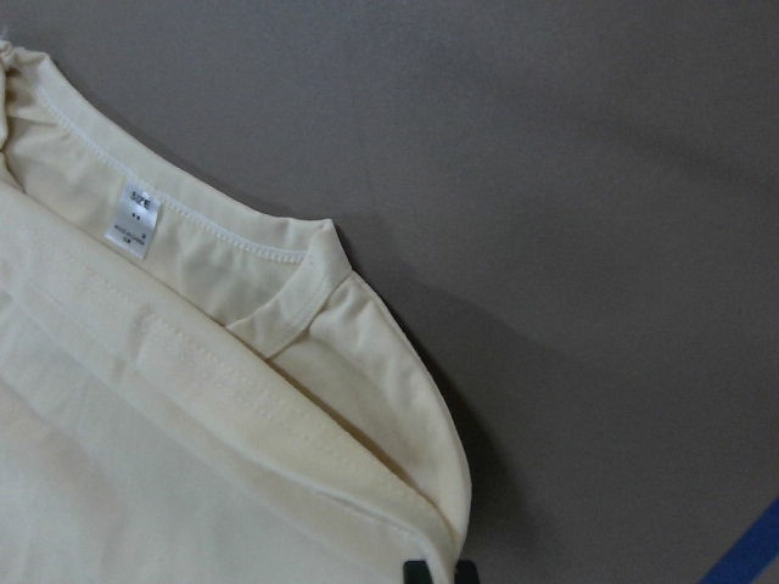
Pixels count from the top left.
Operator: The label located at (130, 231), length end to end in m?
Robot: 0.029 m
